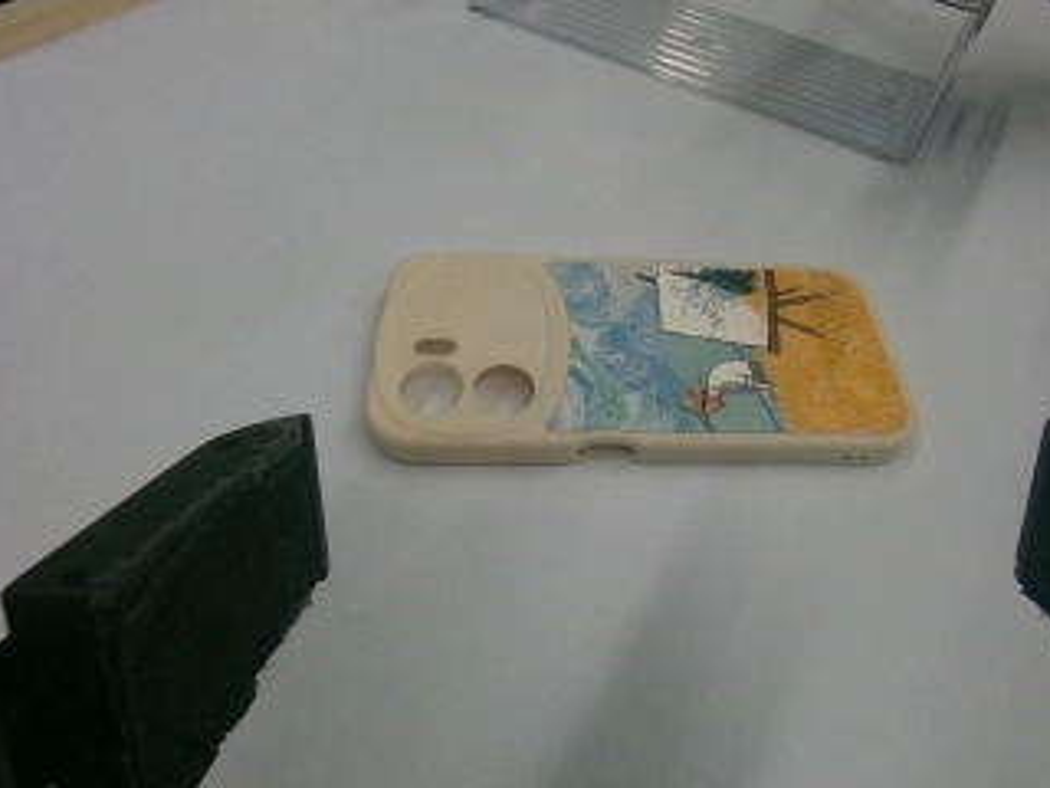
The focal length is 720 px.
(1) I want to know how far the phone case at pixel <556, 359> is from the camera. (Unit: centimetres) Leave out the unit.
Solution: 22.9
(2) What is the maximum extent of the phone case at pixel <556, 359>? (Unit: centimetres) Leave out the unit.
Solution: 16.7
